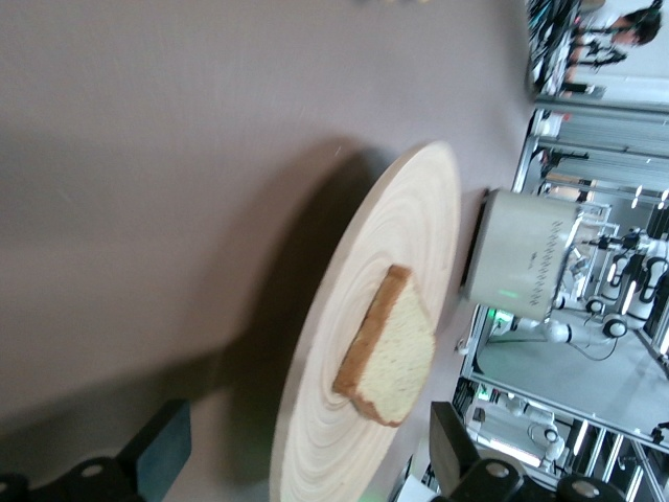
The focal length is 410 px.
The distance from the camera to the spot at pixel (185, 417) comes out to 5.7in.
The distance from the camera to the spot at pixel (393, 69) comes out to 11.2in.
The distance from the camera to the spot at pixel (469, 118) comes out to 21.2in.
